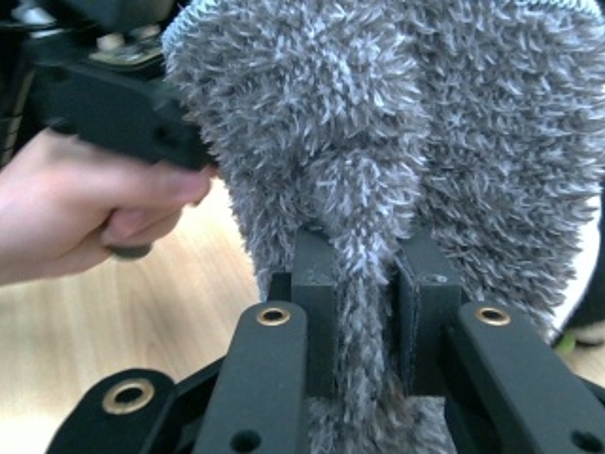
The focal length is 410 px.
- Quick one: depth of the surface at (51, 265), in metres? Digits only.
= 0.206
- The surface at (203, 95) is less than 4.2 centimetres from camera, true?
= No.
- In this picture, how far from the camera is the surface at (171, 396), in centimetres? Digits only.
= 5.9
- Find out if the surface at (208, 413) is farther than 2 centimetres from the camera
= Yes.
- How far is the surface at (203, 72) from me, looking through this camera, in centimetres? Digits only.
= 8.9
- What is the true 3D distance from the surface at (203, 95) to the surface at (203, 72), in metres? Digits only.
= 0.005
